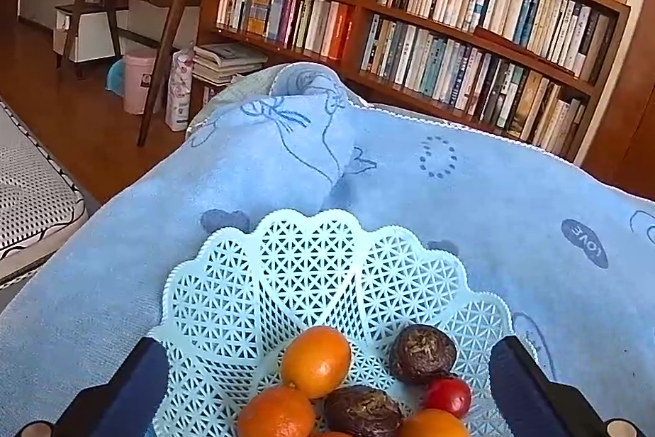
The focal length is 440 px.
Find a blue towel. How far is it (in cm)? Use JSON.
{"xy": [626, 302], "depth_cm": 37.9}
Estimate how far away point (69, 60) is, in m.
2.483
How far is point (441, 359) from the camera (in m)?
0.252
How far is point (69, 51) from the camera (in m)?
2.413
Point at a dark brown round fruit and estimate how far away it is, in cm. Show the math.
Position in the image: (422, 353)
Edge pixels: (413, 384), (432, 326)
Span in pixels = √((432 - 413)² + (384 - 326)²) = 61 px
Real span ≈ 3.7 cm
Distance from the camera = focal length · real span / span in pixels = 440 · 3.7 / 61 = 26.7 cm
